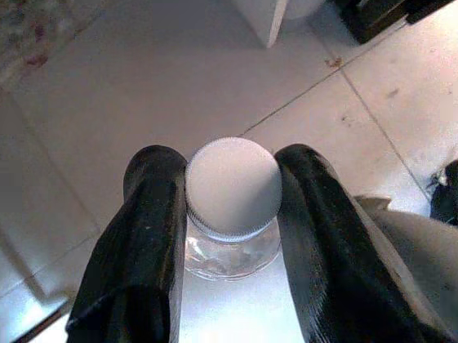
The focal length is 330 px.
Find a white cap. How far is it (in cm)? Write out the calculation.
Position in the image: (233, 175)
Endpoints: (233, 137), (233, 241)
Size in the image = 241 - 137 = 104 px
Actual size ≈ 2.9 cm
Depth = focal length × actual size / size in the image = 330 × 2.9 / 104 = 9.2 cm
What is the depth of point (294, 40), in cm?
62.8
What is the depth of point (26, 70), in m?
0.73
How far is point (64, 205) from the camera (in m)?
0.74
